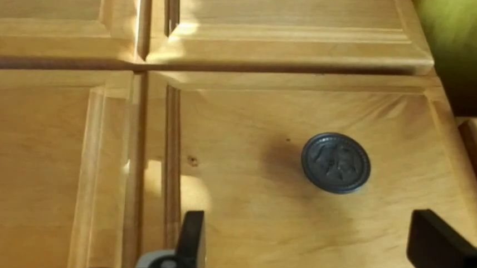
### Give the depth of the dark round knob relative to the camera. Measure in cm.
From where the picture was taken, the dark round knob is about 18.0 centimetres away.

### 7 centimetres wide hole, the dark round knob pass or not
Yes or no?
Yes.

